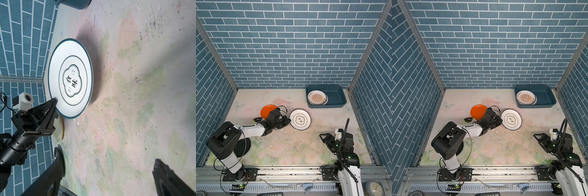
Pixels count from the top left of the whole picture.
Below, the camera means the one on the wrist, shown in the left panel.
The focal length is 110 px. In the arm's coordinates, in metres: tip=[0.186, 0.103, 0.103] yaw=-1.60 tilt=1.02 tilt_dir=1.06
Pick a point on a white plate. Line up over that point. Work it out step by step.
White plate: at (70, 78)
Going straight down, the gripper lands at: (161, 139)
Offset right in the picture ≈ -0.204 m
Offset up in the picture ≈ 0.096 m
Picture right, in the arm's axes = (cos(yaw), sin(yaw)) = (cos(-1.60), sin(-1.60)) = (-0.029, -1.000)
Picture up, in the arm's axes = (-sin(yaw), cos(yaw)) = (1.000, -0.029)
Move = offset right × picture right + offset up × picture up = -0.204 × (-0.029, -1.000) + 0.096 × (1.000, -0.029) = (0.102, 0.201) m
Goal = tip + move = (0.186, 0.103) + (0.102, 0.201) = (0.288, 0.304) m
Distance to move = √(0.102² + 0.201²) = 0.225 m
Lined up before moving (within 0.02 m)? 0.225 ≥ 0.02, so no
